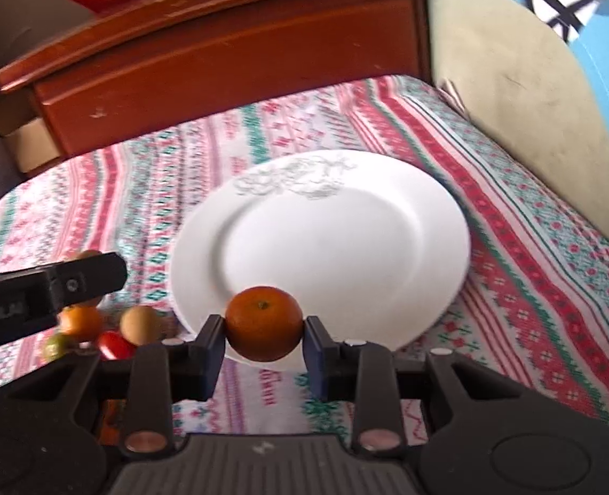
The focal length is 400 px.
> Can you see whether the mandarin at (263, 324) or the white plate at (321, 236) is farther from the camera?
the white plate
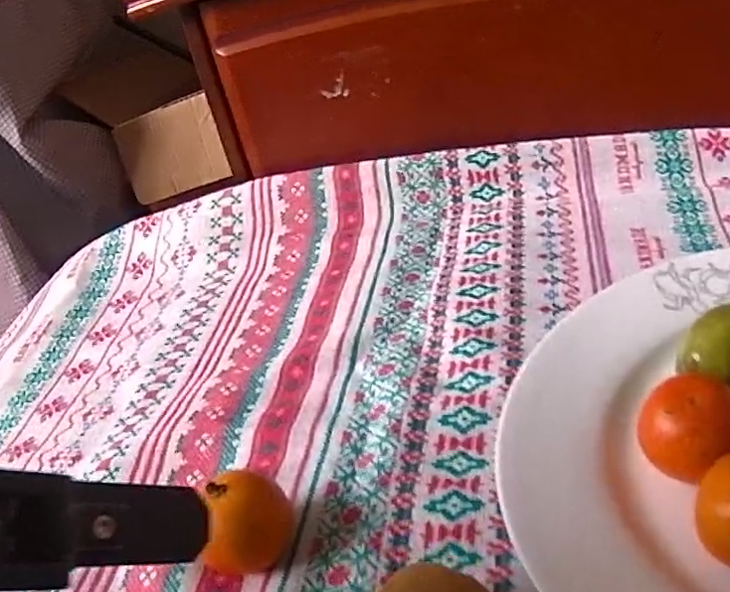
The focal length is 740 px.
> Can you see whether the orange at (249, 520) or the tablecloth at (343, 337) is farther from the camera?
the tablecloth
